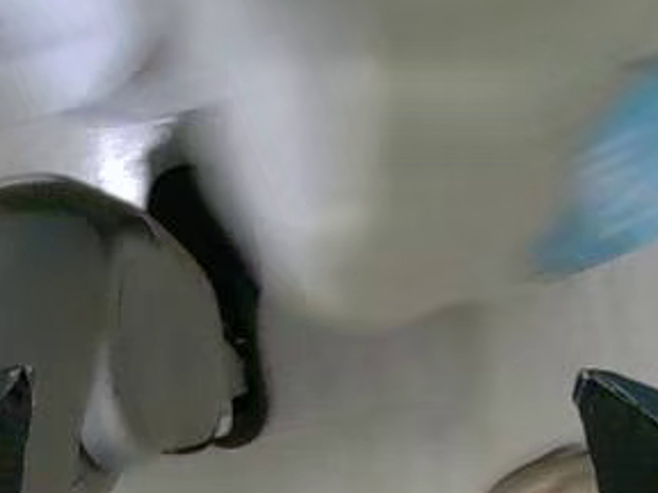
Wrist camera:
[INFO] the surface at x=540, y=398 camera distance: 612 mm
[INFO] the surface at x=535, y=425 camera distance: 616 mm
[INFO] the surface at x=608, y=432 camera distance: 110 mm
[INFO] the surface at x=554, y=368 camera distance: 610 mm
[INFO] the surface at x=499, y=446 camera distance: 617 mm
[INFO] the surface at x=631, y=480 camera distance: 103 mm
